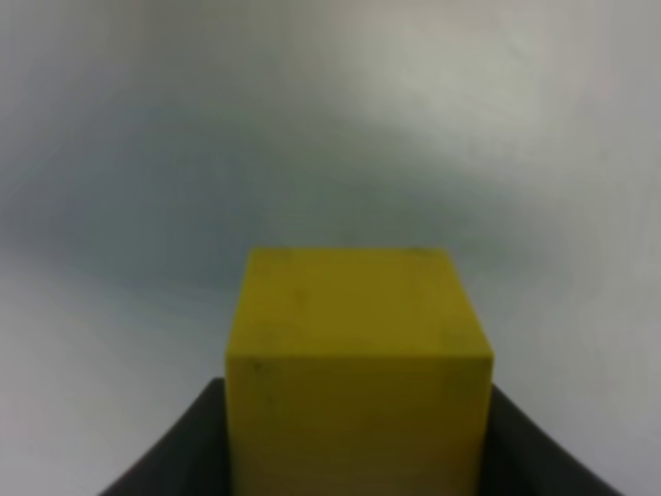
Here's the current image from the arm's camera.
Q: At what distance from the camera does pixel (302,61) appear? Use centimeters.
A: 16.1cm.
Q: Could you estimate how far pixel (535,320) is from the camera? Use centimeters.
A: 18.7cm.
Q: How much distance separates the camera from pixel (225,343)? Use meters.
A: 0.191m.
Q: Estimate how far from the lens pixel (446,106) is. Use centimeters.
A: 16.4cm.
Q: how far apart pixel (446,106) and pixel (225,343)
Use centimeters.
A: 9.4cm.
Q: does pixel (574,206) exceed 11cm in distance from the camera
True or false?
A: True.
